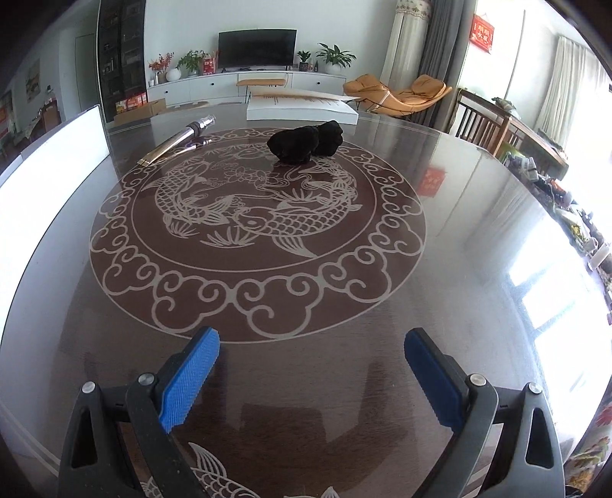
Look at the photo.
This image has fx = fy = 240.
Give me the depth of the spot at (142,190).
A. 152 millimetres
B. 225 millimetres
B. 225 millimetres
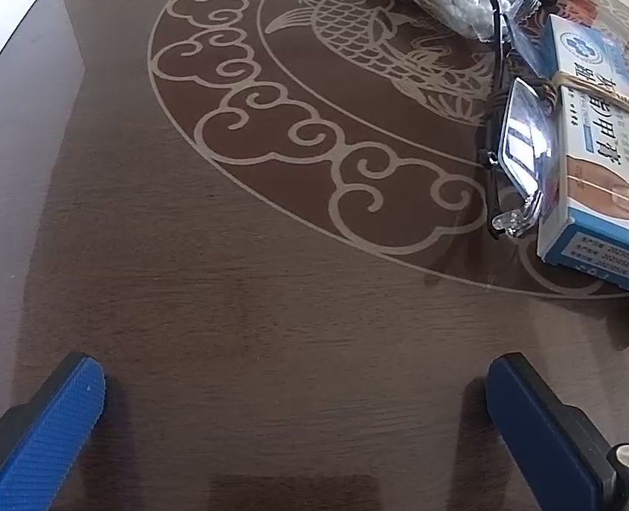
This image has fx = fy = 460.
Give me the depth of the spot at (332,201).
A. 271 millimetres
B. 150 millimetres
B. 150 millimetres
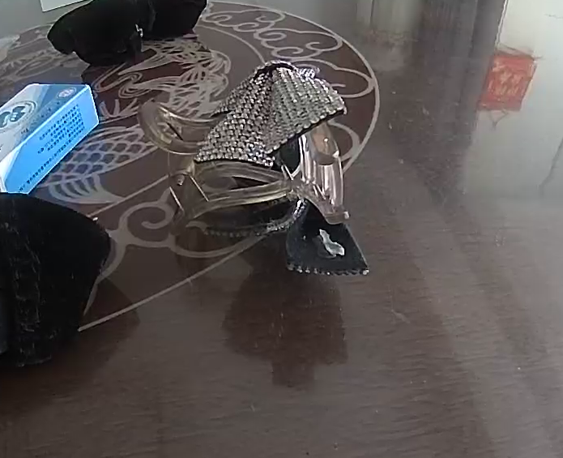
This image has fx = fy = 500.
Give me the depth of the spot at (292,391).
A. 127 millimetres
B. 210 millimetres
A. 127 millimetres
